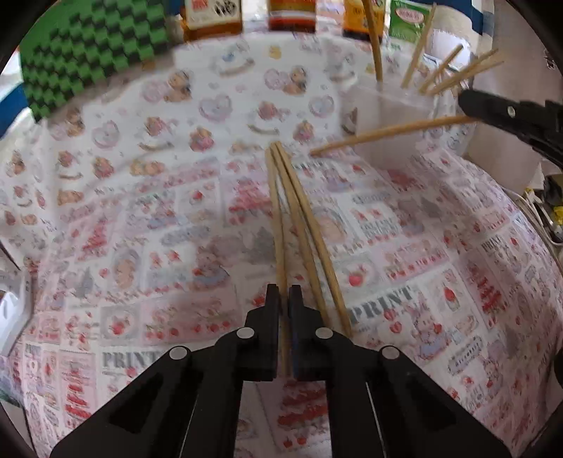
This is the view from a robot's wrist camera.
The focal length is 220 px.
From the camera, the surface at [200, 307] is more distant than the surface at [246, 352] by 0.06 metres.
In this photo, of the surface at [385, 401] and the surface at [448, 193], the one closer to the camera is the surface at [385, 401].
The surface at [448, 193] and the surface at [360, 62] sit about 0.20 metres from each other.
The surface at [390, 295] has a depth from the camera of 0.13 metres.
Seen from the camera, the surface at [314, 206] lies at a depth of 0.19 metres.
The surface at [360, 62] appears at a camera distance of 0.20 metres.
